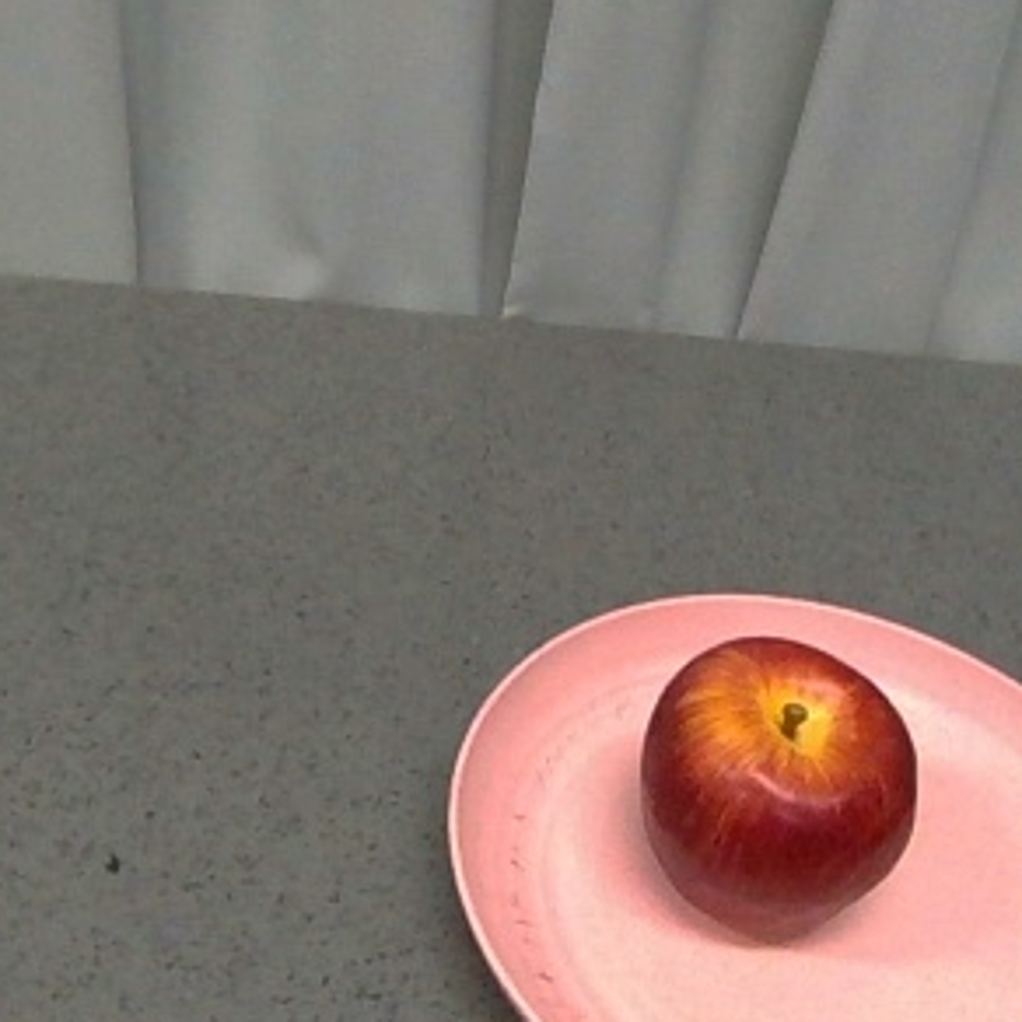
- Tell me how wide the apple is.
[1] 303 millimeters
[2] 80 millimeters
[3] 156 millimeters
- [2]
